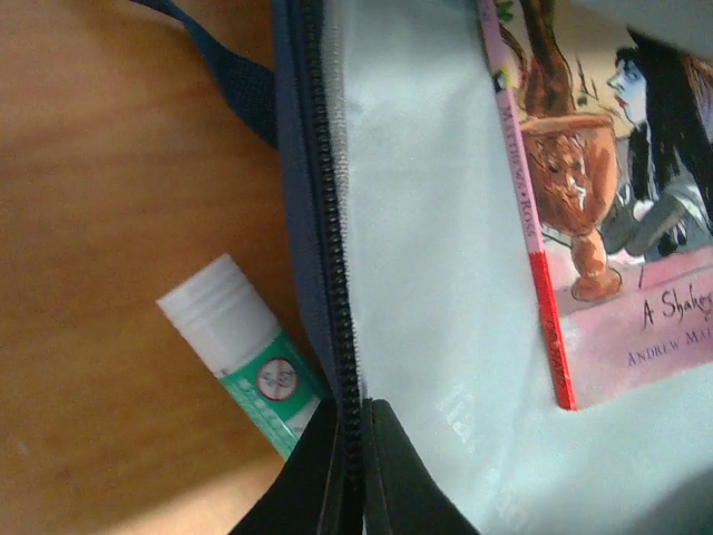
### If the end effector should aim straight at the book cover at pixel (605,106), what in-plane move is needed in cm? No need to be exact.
7 centimetres right; 6 centimetres up

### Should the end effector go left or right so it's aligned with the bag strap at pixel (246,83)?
left

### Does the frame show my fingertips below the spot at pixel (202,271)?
yes

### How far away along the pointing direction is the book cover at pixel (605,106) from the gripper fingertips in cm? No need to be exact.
7 centimetres

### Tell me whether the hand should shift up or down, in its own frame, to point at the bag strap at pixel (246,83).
up

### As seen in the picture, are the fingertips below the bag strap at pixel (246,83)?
yes

